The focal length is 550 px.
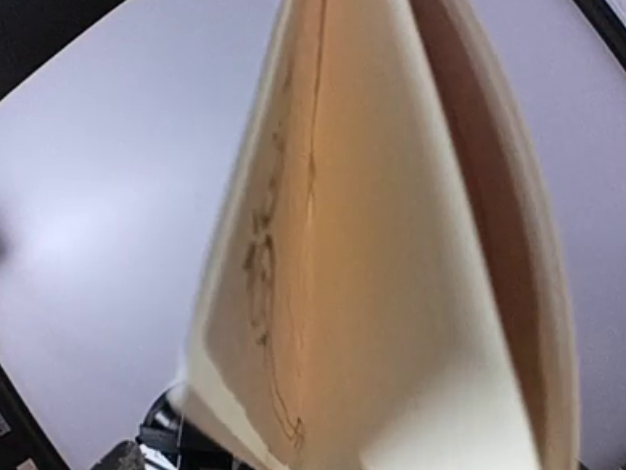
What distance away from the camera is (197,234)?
2.302 feet

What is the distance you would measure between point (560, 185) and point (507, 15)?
0.251 meters

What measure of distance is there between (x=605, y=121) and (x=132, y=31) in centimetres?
68.1

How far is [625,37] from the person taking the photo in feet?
2.190

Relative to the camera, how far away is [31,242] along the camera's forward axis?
0.708m

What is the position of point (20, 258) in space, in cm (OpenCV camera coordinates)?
(-41.4, 3.9, 70.8)

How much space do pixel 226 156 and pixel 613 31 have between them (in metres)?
0.575

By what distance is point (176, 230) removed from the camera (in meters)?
0.703

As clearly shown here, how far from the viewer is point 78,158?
709 mm

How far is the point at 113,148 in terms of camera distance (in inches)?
27.85

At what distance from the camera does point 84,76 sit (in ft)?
2.336

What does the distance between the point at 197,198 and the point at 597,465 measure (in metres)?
0.674

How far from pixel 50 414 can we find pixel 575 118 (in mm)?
846

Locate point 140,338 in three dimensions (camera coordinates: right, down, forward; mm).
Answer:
(-228, 139, 701)

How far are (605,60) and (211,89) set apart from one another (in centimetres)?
56.3

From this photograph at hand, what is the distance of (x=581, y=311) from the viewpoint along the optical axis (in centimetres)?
68.4

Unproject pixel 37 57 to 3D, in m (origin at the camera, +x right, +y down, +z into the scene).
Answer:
(-1.920, -1.195, 3.360)

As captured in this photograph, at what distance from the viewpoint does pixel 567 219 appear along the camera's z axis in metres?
0.688
